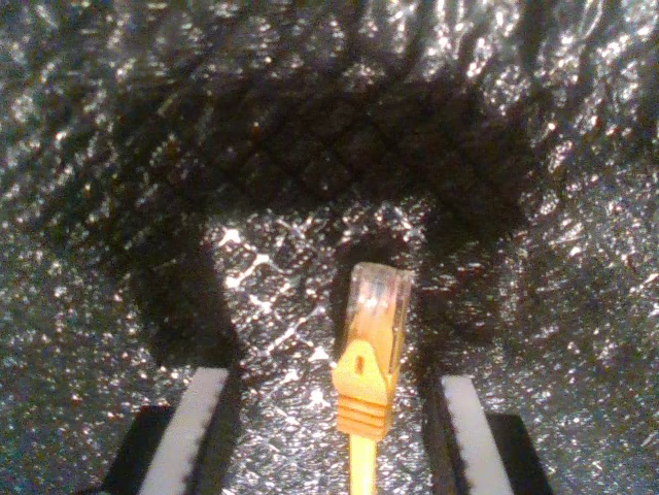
Camera distance of the black bubble-wrap mat located at (125,206) (m)?

0.127

From where this photo was taken, how far away is the surface at (327,76) (m)?

0.119

Say the depth of the surface at (509,268). Use m.

0.141

How far does the surface at (262,20) lie from the point of view of this shot (m)?

0.113

What's the spatial distance between the surface at (327,76) and the black bubble-wrap mat located at (125,206) (m)?

0.048

What's the distance to the surface at (134,240) from the camera position (m)?

0.131

What's the camera's distance to the surface at (515,246) (m)?

0.139

